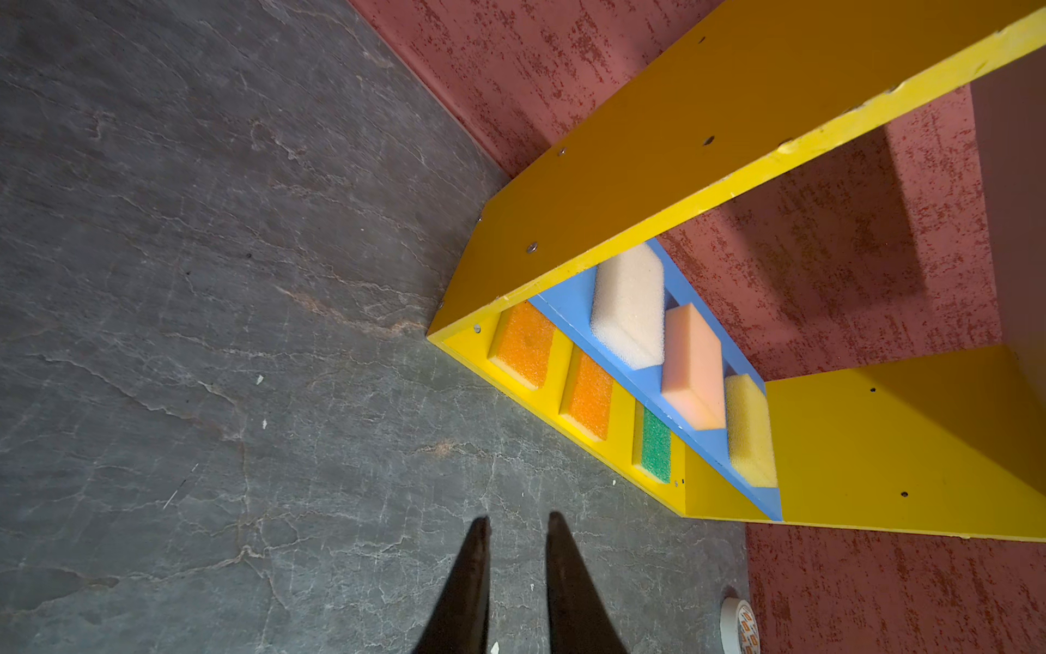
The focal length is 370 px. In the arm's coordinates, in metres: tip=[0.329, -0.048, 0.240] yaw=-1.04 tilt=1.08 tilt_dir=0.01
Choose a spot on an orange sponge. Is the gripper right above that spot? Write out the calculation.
Orange sponge: at (521, 348)
Where the gripper would land: (282, 512)
Offset right in the picture ≈ 0.187 m
Offset up in the picture ≈ 0.145 m
Picture right, in the arm's axes = (cos(yaw), sin(yaw)) = (cos(-1.04), sin(-1.04)) = (0.506, -0.862)
Picture up, in the arm's axes = (-sin(yaw), cos(yaw)) = (0.862, 0.506)
Move = offset right · picture right + offset up · picture up = 0.187 · (0.506, -0.862) + 0.145 · (0.862, 0.506) = (0.220, -0.088) m
New position = tip + move = (0.329, -0.048) + (0.220, -0.088) = (0.549, -0.136) m
Distance to move = √(0.220² + (-0.088)²) = 0.237 m
Lined up (within 0.02 m)? 0.237 ≥ 0.02, so no
